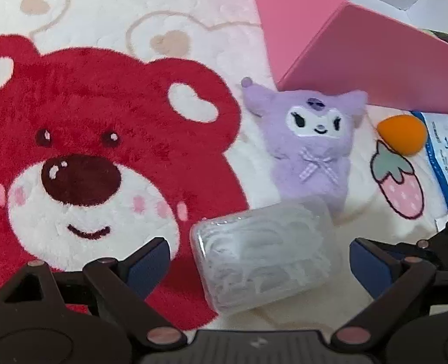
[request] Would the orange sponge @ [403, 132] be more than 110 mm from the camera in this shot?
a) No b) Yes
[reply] b
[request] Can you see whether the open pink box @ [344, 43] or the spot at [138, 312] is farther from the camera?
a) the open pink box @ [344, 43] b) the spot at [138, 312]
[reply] a
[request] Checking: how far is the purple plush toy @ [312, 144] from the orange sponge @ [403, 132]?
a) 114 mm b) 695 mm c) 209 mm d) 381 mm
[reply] a
